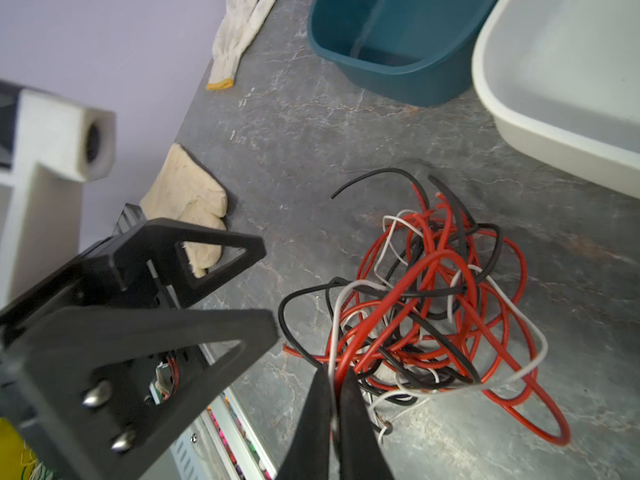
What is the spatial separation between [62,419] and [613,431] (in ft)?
0.84

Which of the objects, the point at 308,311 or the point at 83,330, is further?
the point at 308,311

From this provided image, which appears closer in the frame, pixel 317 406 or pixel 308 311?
pixel 317 406

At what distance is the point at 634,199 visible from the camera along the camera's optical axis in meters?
0.15

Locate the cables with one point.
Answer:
[422,299]

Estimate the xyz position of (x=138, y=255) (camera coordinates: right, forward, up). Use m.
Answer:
(-0.112, 0.173, -0.008)

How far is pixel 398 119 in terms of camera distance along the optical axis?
0.822 ft

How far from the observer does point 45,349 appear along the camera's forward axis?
86 mm

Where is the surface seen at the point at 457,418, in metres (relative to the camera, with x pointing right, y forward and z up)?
(0.098, 0.190, -0.118)

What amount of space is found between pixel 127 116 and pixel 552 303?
25.28 inches

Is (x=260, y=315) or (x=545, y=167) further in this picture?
(x=545, y=167)

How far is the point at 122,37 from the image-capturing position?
43.9cm

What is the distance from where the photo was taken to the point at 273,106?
14.19 inches

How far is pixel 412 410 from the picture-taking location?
0.21 m

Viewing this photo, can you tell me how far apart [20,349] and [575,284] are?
10.28 inches

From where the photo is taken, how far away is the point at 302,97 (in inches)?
13.05

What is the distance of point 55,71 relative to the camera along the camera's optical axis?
0.42m

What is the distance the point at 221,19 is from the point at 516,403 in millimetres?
670
